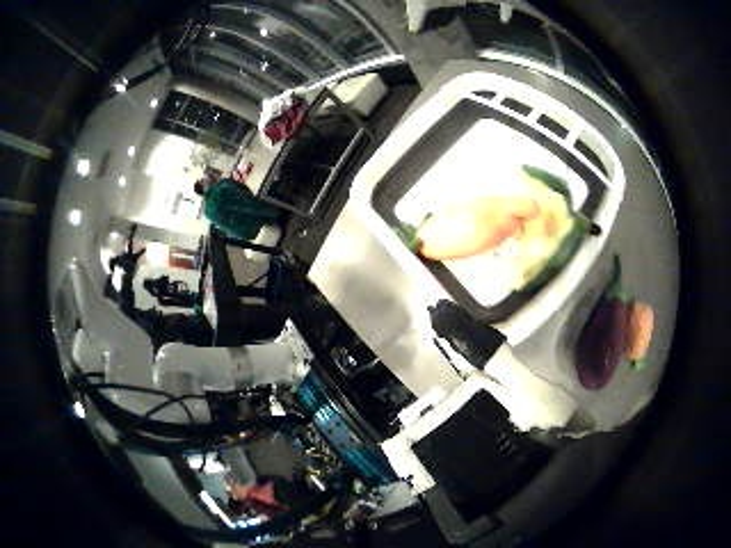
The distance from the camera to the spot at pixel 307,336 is 413 millimeters.
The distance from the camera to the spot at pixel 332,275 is 450 millimeters.
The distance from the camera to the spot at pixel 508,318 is 142 millimeters.
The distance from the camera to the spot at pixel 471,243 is 152 millimeters.
